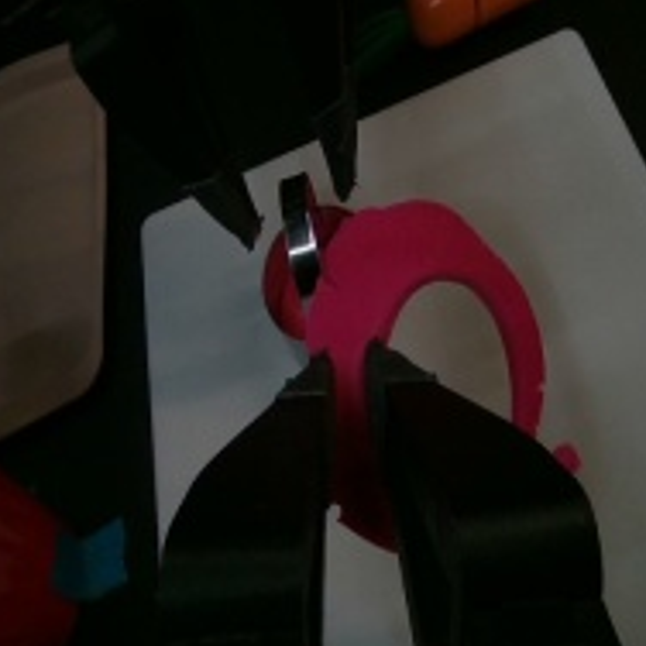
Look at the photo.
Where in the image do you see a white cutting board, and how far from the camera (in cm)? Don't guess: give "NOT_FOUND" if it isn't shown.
(568, 173), 28.4 cm
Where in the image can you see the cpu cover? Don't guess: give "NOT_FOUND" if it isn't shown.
NOT_FOUND
